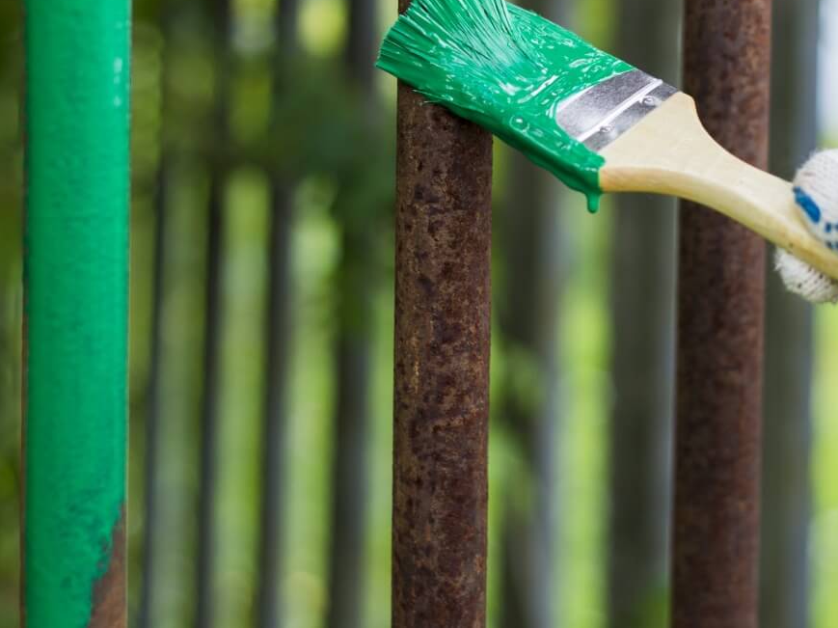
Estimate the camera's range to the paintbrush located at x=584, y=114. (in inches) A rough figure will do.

27 in.

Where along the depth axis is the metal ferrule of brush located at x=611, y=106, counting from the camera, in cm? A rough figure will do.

Estimated at 69 cm.

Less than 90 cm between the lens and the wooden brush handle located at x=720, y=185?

yes

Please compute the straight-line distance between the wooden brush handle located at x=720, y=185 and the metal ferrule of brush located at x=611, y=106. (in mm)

Straight line: 47 mm.

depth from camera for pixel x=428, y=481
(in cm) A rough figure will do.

That's 70 cm.

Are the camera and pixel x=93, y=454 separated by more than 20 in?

yes

